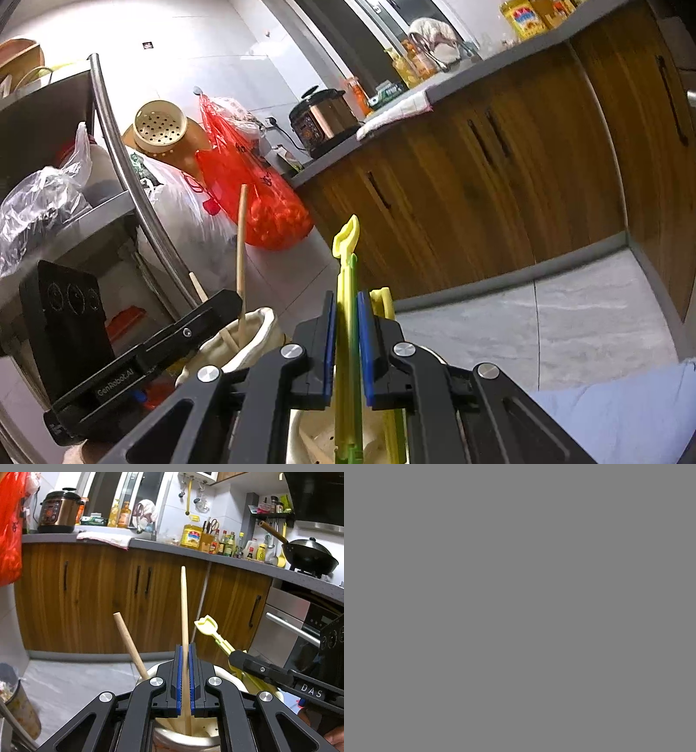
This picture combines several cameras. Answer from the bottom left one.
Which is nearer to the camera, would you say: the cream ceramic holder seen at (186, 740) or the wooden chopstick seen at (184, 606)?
cream ceramic holder

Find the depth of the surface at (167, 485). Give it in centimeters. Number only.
124.0

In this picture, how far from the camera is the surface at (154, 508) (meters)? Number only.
1.060

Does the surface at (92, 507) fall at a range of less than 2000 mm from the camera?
yes

